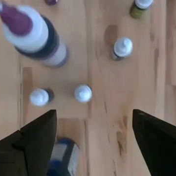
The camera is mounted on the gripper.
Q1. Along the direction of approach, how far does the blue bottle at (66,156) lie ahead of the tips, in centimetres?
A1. About 2.3 centimetres along the axis.

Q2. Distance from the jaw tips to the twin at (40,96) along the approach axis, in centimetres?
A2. About 5.0 centimetres along the axis.

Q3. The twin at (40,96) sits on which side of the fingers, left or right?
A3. left

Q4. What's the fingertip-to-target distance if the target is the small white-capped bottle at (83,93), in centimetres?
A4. Close to 5.5 centimetres.

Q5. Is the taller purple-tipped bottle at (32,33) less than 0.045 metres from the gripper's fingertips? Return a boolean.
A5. False

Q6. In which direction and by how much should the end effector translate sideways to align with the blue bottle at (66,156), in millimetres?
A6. Maybe 25 millimetres to the left.

